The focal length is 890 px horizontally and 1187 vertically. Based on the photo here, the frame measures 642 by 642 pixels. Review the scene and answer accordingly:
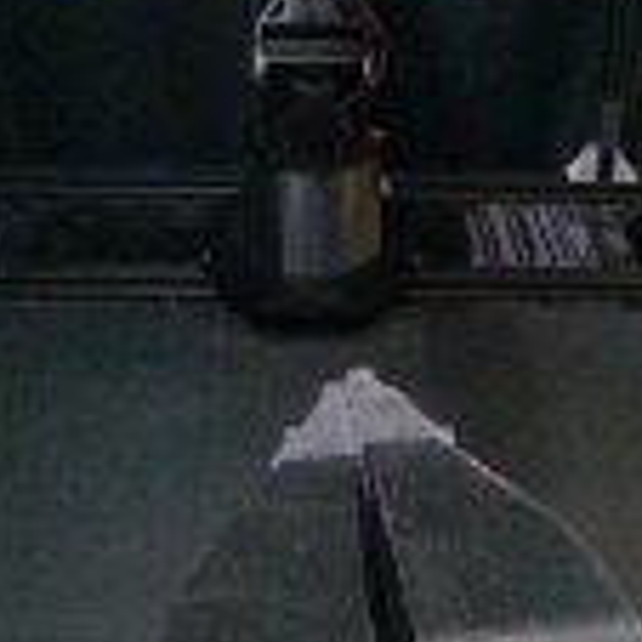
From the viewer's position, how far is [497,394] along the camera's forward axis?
68.6 centimetres

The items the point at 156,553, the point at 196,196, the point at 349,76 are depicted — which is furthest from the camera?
the point at 196,196

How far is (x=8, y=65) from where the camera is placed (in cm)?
93.2

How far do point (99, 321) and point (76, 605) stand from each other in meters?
0.251

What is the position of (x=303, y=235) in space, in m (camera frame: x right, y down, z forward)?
(-0.014, -0.054, 0.747)

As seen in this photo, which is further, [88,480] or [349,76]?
[349,76]

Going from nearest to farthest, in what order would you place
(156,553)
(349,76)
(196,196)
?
(156,553) → (349,76) → (196,196)

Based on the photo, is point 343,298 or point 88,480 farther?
point 343,298

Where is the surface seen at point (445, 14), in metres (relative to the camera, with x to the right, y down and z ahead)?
(0.129, -0.238, 0.912)

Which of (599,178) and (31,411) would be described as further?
(599,178)

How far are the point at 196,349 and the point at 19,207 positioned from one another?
0.289 m

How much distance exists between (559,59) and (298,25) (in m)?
0.356

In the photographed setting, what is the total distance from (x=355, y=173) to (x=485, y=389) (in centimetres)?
17.8

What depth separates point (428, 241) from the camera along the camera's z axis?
0.866 meters

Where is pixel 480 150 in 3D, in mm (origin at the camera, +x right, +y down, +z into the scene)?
(173, -139, 965)

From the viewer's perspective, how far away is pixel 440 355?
2.376ft

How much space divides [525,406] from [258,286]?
0.754 feet

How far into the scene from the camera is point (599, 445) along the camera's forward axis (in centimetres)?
64.7

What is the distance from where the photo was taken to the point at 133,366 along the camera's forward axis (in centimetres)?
70.1

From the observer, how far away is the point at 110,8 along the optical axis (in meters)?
0.917

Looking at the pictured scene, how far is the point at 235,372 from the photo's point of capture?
70.1cm

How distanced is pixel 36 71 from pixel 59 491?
45.6 centimetres

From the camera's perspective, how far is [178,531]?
1.889 ft
